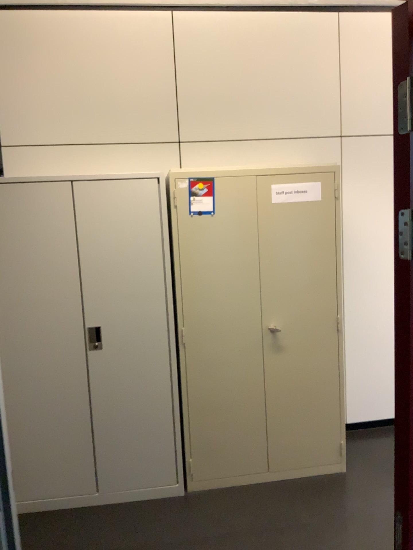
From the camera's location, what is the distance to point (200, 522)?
2480 millimetres

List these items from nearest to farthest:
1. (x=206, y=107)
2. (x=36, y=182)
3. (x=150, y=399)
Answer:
(x=36, y=182) → (x=150, y=399) → (x=206, y=107)

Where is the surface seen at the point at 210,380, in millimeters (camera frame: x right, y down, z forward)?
(31, 658, 2721)

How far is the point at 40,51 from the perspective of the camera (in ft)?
9.43

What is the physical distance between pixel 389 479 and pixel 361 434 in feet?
1.99

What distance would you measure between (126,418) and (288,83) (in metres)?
2.39

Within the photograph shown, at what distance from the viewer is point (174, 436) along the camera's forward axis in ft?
8.86

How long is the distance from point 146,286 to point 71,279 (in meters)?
0.41

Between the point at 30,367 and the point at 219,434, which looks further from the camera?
the point at 219,434

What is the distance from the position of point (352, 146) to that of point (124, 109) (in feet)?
5.17

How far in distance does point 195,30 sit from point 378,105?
1345 millimetres

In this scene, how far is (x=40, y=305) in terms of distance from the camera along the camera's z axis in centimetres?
253

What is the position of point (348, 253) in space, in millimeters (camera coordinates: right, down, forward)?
(985, -107, 3178)

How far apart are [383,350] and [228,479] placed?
4.93ft

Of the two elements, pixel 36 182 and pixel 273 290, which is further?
pixel 273 290

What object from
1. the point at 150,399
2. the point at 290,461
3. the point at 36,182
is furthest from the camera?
the point at 290,461

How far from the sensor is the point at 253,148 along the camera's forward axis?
10.3ft

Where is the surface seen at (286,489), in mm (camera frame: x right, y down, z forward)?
(476, 1309, 2727)

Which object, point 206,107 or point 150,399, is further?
point 206,107

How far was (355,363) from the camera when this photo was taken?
3.30m

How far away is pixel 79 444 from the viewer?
2.63m

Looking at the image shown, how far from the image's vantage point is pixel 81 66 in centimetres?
291

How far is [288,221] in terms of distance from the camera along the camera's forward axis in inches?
106
